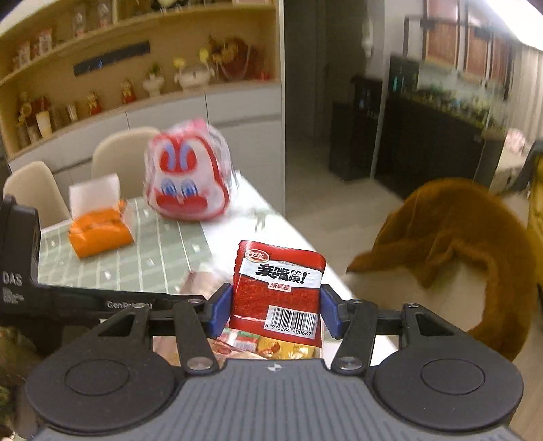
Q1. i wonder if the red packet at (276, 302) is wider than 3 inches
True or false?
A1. False.

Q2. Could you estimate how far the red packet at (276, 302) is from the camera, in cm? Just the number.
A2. 12.5

